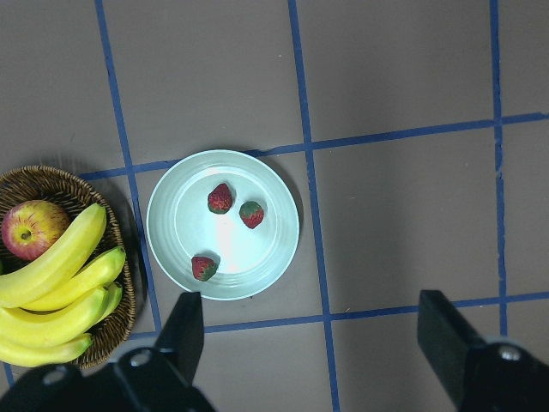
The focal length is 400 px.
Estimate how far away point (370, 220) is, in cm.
53.1
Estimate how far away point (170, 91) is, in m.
0.515
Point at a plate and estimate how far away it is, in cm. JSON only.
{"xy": [184, 231], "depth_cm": 54.0}
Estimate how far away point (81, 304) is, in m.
0.491
